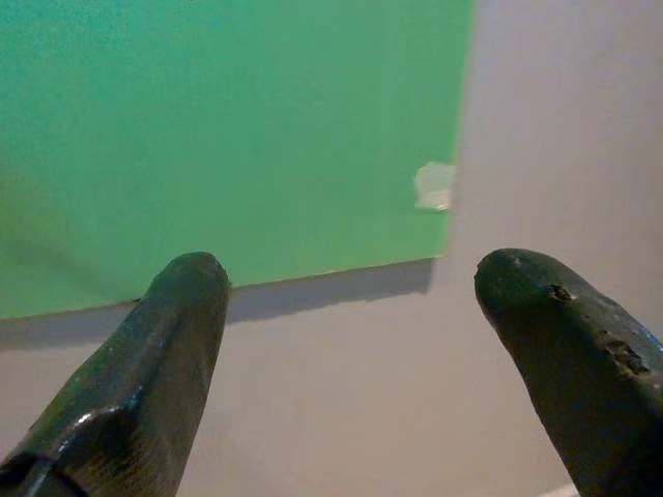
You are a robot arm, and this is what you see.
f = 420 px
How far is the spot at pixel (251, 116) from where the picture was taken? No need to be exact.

It's 28 cm away.

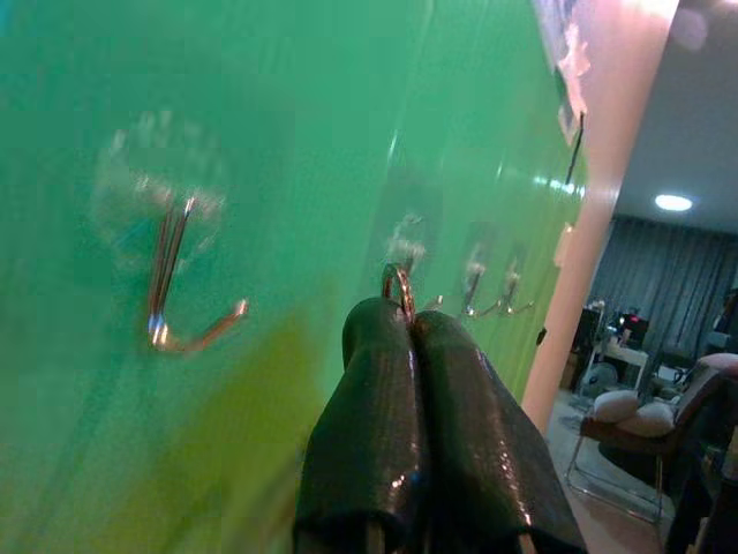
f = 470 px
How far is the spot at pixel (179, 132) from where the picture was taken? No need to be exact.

It's 9 cm away.

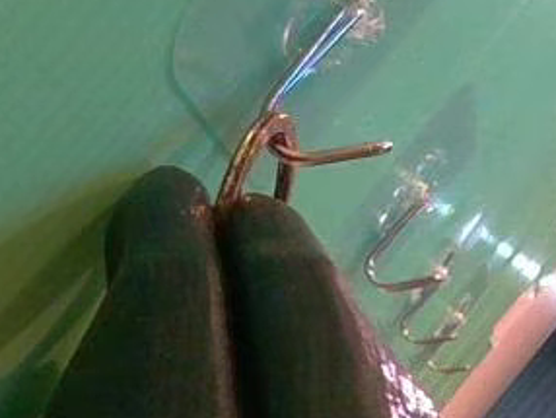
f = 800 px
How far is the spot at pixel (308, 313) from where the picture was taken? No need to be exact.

It's 7 cm away.

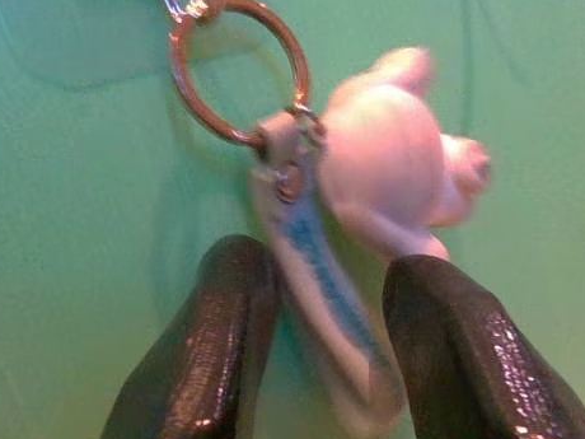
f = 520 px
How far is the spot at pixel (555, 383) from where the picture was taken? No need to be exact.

It's 7 cm away.

